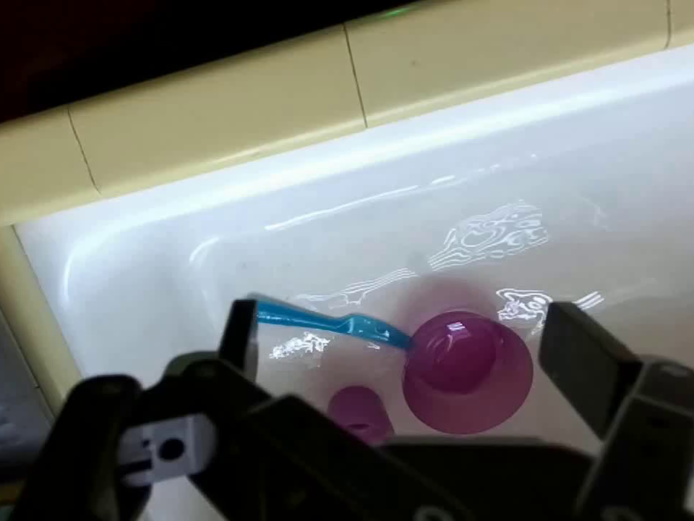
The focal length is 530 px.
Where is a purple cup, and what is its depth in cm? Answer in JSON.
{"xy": [468, 373], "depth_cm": 53.2}
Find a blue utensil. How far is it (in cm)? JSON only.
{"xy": [362, 326], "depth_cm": 52.2}
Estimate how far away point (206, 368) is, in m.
0.12
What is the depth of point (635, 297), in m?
0.50
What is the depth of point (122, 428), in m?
0.10
